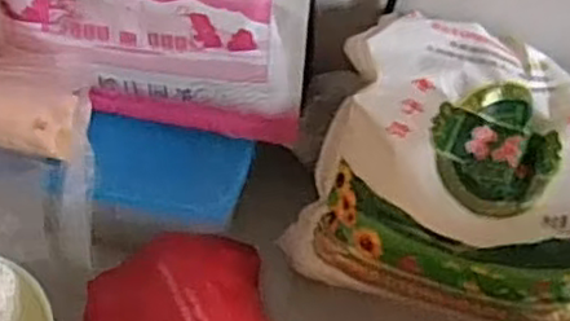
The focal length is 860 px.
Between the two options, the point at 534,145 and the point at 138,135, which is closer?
the point at 534,145

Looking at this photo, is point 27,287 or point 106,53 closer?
point 27,287

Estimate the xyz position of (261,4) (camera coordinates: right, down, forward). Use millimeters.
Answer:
(-16, -102, 565)

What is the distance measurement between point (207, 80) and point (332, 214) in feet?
0.41

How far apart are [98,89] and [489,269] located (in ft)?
0.97

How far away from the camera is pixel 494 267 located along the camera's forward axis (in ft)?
1.83

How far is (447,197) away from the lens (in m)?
0.55

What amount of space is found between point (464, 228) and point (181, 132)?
0.21 metres

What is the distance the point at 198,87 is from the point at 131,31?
6.1 centimetres

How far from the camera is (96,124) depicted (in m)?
0.61

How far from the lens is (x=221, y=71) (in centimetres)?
59.7

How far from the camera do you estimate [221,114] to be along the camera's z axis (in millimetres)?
614

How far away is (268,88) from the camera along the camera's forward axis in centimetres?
59.9

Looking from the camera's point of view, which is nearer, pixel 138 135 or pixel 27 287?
pixel 27 287

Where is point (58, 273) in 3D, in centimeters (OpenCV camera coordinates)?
(-15.3, 7.6, 57.2)

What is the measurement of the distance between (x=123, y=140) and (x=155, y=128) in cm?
2.6

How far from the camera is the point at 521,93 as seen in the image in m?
0.56

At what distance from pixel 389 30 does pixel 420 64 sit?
3.0 centimetres

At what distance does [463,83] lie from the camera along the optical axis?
1.867 feet

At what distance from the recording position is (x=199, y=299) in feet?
1.77

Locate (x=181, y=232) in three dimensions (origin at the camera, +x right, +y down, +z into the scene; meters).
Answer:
(-0.072, 0.050, 0.597)
